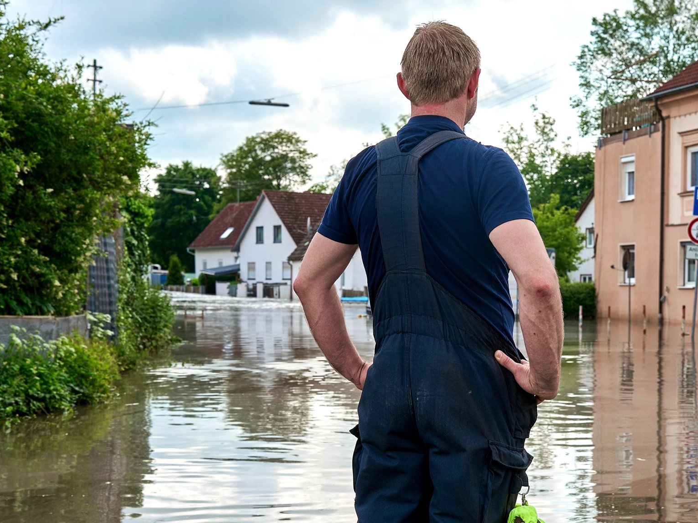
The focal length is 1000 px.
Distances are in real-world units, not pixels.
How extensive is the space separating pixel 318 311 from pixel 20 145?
820 cm

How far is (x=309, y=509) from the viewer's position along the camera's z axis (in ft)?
19.9

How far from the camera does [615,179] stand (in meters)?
35.4

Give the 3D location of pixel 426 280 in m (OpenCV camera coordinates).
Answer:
(0.22, 0.05, 2.78)

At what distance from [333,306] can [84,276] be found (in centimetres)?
900

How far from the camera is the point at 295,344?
2177 centimetres

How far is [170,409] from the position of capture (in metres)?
10.5

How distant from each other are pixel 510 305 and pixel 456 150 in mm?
470

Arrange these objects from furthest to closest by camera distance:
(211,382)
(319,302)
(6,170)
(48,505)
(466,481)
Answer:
(211,382) → (6,170) → (48,505) → (319,302) → (466,481)

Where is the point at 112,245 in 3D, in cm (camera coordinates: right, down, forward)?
(-354, -24, 1481)

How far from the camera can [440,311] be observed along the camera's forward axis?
109 inches

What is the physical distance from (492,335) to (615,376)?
1209cm

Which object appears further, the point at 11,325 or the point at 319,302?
the point at 11,325

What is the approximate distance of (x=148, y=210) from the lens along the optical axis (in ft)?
61.4

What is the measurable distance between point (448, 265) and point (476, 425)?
1.45 feet

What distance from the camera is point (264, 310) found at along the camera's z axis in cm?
4382

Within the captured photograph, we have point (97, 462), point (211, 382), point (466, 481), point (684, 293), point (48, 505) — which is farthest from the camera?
point (684, 293)

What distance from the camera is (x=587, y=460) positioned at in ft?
25.4

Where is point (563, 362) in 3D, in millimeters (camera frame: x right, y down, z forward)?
(3481, 1637, 16352)

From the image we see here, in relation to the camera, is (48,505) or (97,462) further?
(97,462)

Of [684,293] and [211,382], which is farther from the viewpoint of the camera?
[684,293]

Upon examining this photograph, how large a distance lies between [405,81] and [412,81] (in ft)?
0.16

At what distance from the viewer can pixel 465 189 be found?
2739 mm
